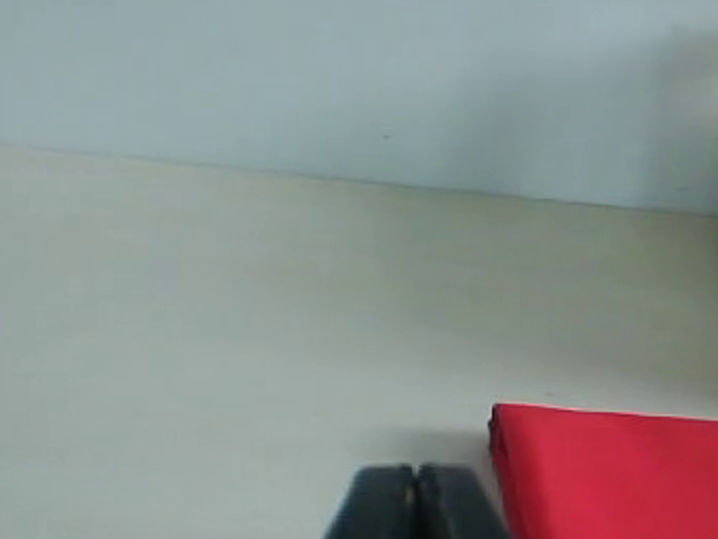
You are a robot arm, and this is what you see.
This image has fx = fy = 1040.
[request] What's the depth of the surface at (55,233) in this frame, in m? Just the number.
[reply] 0.598
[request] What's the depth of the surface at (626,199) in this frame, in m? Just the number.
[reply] 0.687
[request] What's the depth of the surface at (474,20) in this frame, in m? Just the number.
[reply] 0.630
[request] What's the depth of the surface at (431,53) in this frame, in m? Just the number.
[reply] 0.643
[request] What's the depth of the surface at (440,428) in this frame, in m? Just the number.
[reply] 0.465
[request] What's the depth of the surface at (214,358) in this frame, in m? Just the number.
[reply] 0.500
